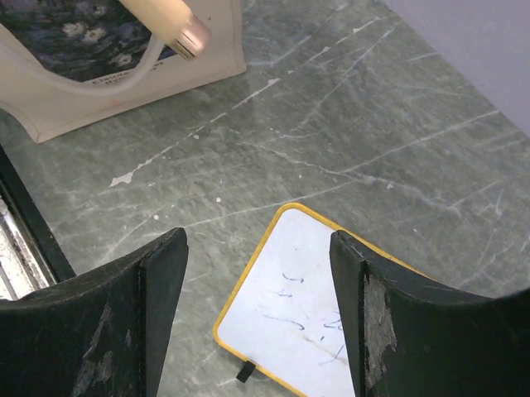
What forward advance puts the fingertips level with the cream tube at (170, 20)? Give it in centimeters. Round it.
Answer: 18 cm
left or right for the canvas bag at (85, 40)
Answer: Left
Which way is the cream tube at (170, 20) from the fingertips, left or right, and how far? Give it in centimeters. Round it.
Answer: 7 cm to the left
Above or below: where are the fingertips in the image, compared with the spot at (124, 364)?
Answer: Above
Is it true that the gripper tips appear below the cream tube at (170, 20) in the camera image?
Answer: Yes
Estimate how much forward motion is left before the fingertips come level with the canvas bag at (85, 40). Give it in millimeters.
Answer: 281 mm
